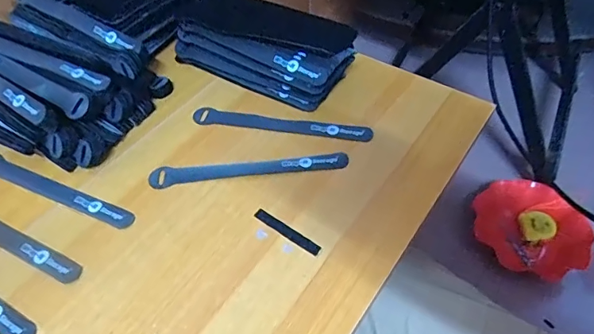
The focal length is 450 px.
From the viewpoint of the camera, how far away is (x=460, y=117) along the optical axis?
49.4 cm

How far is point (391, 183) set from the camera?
1.448ft

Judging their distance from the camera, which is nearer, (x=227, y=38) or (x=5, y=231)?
(x=5, y=231)

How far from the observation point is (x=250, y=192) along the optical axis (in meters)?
0.44

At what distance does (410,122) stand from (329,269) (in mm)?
201

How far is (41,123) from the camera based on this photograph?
42.9 cm

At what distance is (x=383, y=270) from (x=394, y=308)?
0.05 m

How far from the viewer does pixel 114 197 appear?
17.26 inches

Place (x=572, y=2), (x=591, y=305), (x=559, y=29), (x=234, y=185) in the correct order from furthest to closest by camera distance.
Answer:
(x=559, y=29) > (x=572, y=2) > (x=591, y=305) > (x=234, y=185)

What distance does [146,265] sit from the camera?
39.3cm

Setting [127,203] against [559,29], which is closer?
[127,203]

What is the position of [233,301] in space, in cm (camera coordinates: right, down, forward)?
(-5.3, 11.1, 36.8)

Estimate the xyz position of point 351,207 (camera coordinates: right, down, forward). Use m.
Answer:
(0.052, 0.039, 0.426)

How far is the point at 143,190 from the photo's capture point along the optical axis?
0.44 meters

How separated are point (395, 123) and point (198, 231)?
240mm

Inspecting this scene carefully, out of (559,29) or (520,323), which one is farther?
(559,29)

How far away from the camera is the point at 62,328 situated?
360 mm

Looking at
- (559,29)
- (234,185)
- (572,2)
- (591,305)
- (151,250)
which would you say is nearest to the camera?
(151,250)

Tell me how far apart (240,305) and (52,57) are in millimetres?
340

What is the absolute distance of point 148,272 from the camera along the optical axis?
38.8 centimetres

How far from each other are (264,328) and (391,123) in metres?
0.26

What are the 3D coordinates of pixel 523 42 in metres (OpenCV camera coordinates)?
(0.673, -0.369, 1.324)

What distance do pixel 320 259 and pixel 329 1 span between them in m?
1.22
